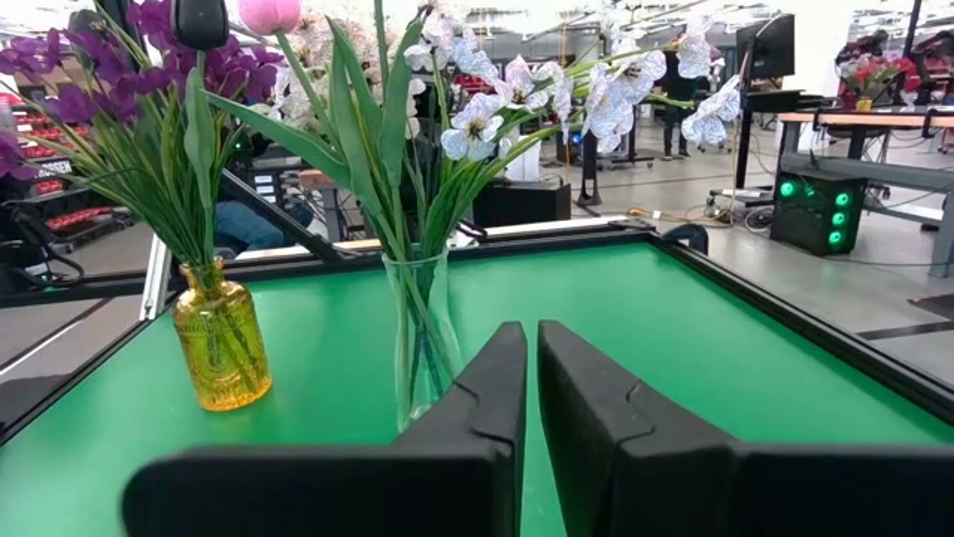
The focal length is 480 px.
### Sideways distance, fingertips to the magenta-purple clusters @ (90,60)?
Approximately 288 millimeters to the left.

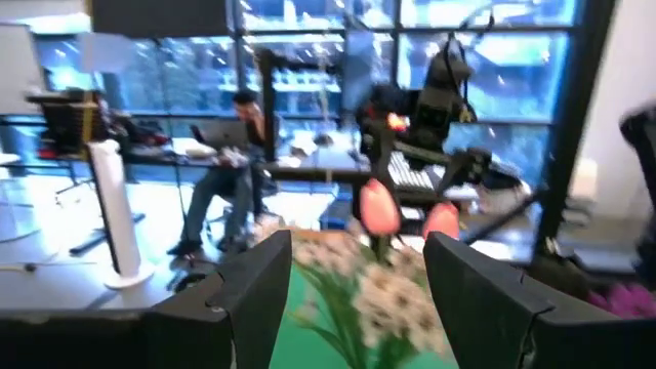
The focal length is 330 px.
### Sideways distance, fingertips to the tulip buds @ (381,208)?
Approximately 40 millimeters to the right.

